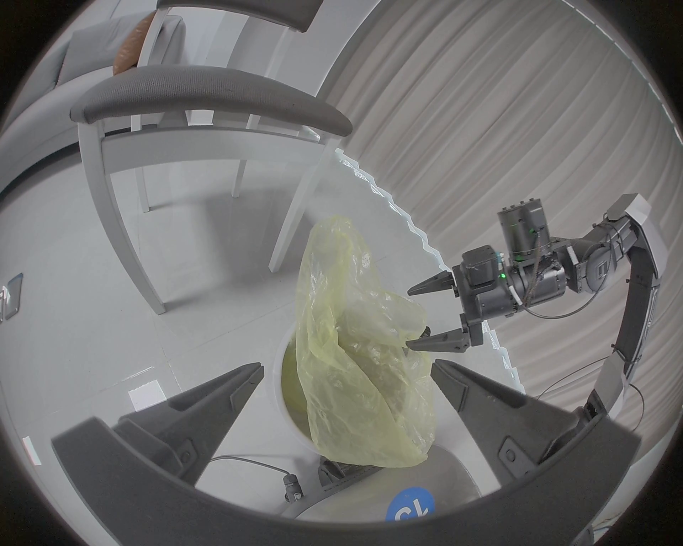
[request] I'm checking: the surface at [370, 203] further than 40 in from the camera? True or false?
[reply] true
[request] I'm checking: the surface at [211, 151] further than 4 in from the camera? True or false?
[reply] true
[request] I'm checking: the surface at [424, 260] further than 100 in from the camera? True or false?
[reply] false
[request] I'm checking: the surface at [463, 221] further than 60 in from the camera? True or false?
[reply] false
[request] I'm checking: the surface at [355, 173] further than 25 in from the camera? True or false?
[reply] true
